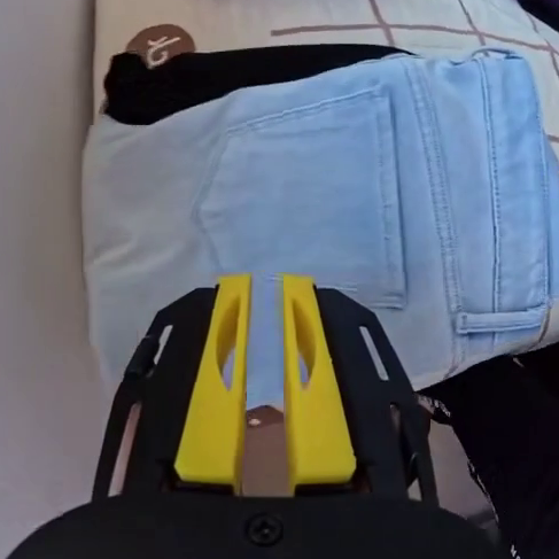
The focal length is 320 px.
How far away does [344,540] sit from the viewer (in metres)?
0.044

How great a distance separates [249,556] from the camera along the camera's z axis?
4.1cm

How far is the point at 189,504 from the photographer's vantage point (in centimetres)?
4.8

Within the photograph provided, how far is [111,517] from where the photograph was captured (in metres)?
0.044
